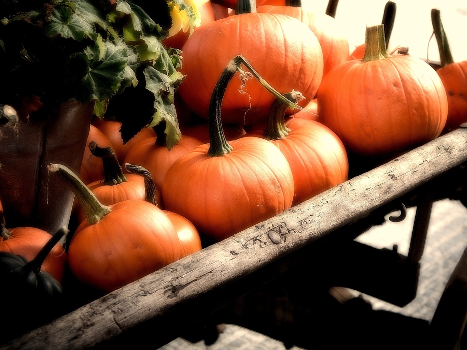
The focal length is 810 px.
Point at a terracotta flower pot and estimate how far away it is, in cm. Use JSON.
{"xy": [31, 162], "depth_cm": 91.0}
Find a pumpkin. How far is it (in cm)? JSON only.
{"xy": [229, 176], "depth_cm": 97.6}
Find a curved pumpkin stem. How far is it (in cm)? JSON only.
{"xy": [217, 103], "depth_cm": 100.3}
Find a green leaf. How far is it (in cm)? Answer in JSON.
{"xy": [106, 68], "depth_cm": 86.3}
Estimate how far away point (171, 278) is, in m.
0.808
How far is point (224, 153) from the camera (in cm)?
101.0
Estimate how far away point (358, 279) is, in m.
1.360
